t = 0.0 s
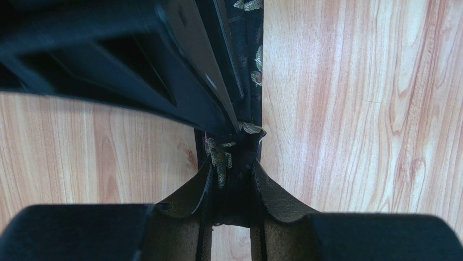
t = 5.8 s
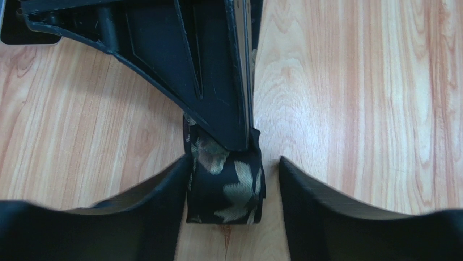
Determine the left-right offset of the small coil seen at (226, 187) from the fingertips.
Left 0.3 centimetres.
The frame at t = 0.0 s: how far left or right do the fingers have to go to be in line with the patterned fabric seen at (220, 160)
Left 0.8 centimetres.
